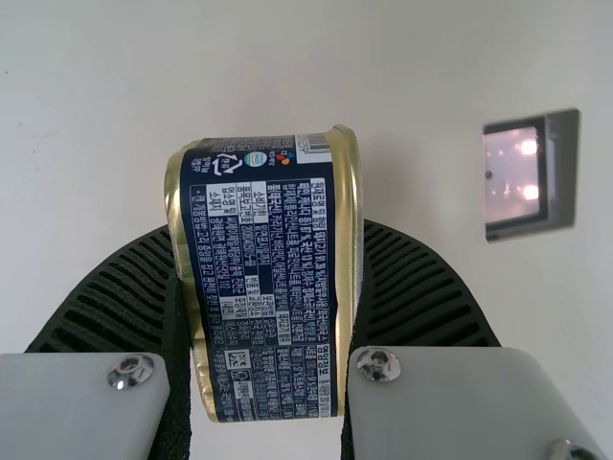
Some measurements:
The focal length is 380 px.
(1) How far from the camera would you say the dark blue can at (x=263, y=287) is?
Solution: 95 mm
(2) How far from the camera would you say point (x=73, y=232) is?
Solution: 167 mm
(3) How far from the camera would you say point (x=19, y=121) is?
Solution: 152 mm
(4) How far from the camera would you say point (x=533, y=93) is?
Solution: 179 mm
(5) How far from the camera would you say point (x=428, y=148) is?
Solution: 179 mm
